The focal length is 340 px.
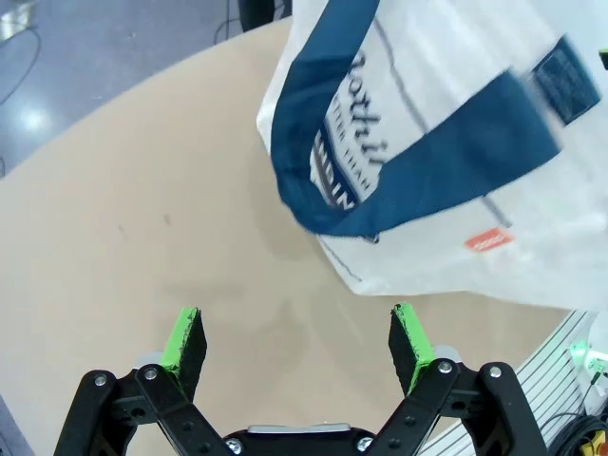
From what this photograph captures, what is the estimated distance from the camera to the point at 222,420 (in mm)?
345

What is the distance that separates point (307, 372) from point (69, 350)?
288 mm

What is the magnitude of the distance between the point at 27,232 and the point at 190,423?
0.438 meters

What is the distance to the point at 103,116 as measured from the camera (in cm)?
40.8

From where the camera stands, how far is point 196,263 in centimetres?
38.1

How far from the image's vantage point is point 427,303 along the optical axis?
403 mm

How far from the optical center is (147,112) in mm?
415

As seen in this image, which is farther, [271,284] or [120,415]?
[271,284]

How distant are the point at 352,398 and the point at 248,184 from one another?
0.283m

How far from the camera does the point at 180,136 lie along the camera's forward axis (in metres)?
0.413

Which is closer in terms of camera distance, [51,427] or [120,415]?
[120,415]

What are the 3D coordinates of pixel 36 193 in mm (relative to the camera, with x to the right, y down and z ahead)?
(-353, -57, 373)

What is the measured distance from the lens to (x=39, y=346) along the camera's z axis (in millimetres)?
331

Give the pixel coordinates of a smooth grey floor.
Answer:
(58, 104)

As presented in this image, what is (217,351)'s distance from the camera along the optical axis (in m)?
0.362

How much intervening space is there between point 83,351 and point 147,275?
12.6 centimetres

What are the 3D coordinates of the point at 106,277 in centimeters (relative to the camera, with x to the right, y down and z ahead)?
(-22.4, 5.0, 36.4)

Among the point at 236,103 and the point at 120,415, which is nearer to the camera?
the point at 120,415
